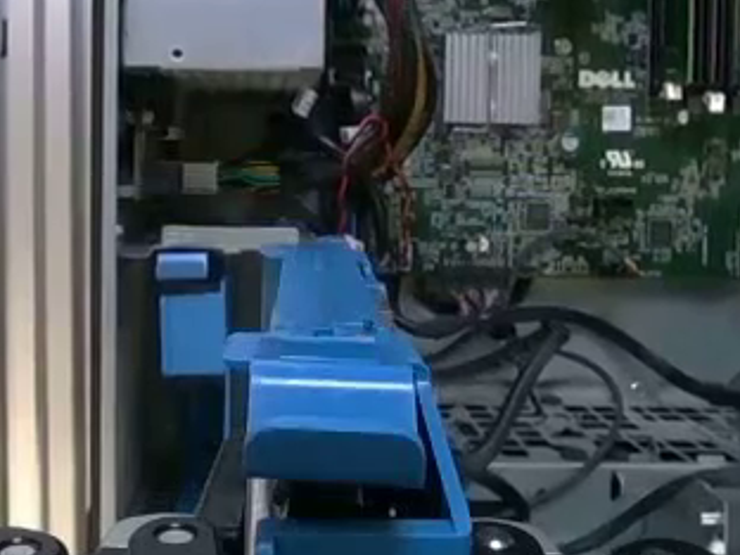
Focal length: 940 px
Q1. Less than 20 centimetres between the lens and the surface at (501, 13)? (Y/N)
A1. N.

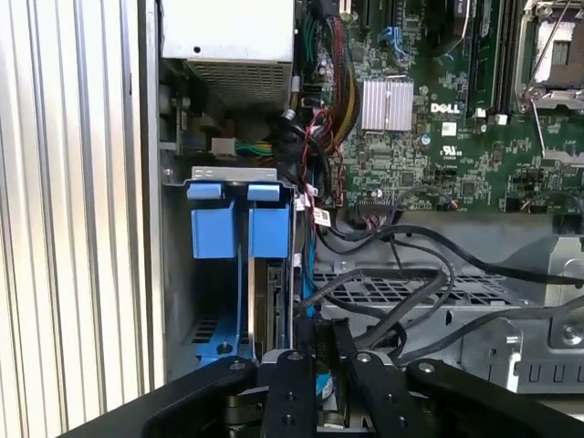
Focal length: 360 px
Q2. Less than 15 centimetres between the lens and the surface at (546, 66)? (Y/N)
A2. N.

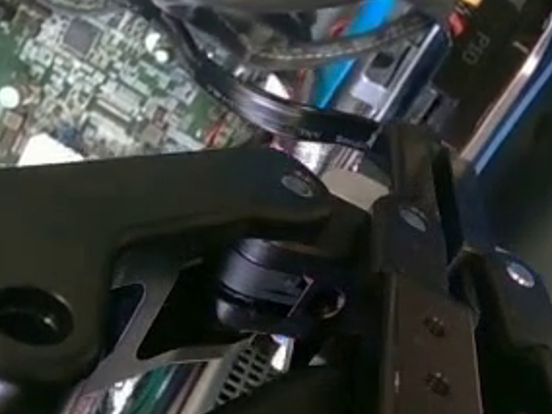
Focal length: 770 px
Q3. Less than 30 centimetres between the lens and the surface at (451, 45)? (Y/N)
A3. Y.

